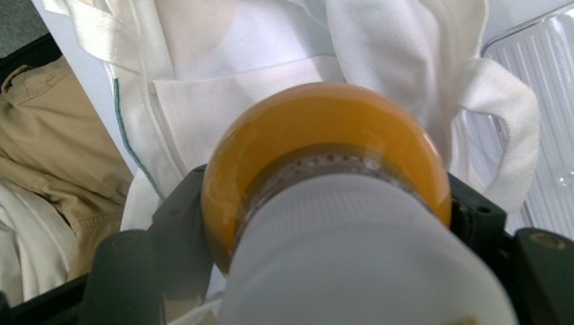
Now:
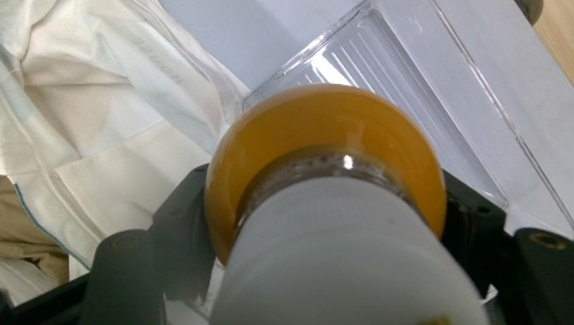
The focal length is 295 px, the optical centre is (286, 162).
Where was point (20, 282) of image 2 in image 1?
[36, 225]
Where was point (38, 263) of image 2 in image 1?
[61, 206]
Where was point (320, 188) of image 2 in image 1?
moved
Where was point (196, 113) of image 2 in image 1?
[415, 40]
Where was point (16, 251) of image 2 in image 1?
[40, 183]
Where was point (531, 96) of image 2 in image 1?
out of view
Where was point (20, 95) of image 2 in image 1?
out of view
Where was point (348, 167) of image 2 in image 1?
moved
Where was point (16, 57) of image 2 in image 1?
out of view
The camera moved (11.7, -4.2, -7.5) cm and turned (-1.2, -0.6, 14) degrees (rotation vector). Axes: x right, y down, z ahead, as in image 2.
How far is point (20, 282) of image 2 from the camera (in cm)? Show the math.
In image 1: (36, 225)
Lens distortion: small
Corrected for the turn = (36, 225) rotated by (1.2, 0.6, -14) degrees = (64, 275)
Disparity in x = 64 − 20 = 44 px
Pixels from centre = 64 − 286 = -222 px
Depth = (focal length × move right − pixels from centre × move ahead) / disparity = (295 × 11.7 − (-222) × (-7.5)) / 44 = (3451.5 − 1665) / 44 = 1786.5 / 44 = 40.6 cm
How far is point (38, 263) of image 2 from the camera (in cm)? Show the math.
In image 1: (61, 206)
Lens distortion: small
Corrected for the turn = (61, 206) rotated by (1.2, 0.6, -14) degrees = (83, 251)
Disparity in x = 83 − 38 = 45 px
Pixels from centre = 83 − 286 = -203 px
Depth = (focal length × move right − pixels from centre × move ahead) / disparity = (295 × 11.7 − (-203) × (-7.5)) / 45 = (3451.5 − 1522.5) / 45 = 1929 / 45 = 42.9 cm
